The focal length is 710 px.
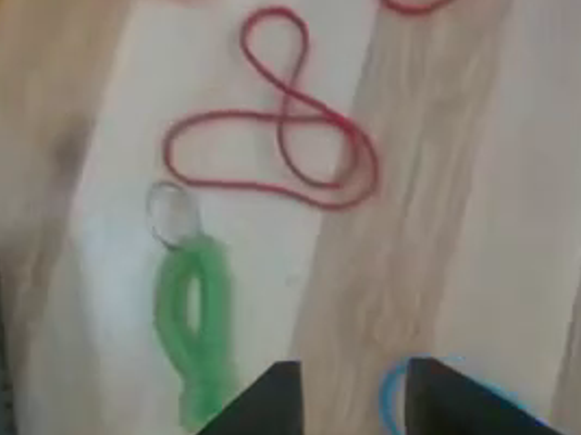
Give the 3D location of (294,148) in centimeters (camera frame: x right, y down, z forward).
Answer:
(0.2, -2.4, 25.2)

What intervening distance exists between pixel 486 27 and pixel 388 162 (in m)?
0.061

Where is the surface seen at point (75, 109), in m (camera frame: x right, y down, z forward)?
(-0.078, -0.039, 0.258)

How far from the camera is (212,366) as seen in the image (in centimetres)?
23.6

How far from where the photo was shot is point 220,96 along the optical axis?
0.842ft

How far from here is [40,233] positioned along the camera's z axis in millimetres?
251

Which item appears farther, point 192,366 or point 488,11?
point 488,11

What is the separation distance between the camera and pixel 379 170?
0.817ft

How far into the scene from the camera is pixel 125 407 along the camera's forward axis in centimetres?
23.8

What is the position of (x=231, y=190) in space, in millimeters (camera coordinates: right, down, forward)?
(-21, -9, 250)

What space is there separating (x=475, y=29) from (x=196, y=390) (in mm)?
161

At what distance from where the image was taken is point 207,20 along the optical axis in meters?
0.262

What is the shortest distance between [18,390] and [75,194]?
0.234ft

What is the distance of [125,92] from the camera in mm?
259

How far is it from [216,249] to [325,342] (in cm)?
5.0

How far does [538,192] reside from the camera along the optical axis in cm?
24.5

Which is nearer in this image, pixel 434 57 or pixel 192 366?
pixel 192 366

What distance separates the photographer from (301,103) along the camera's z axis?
0.255 metres

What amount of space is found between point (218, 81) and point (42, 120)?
65 millimetres

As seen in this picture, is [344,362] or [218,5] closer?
[344,362]

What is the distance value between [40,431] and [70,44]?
13.9cm
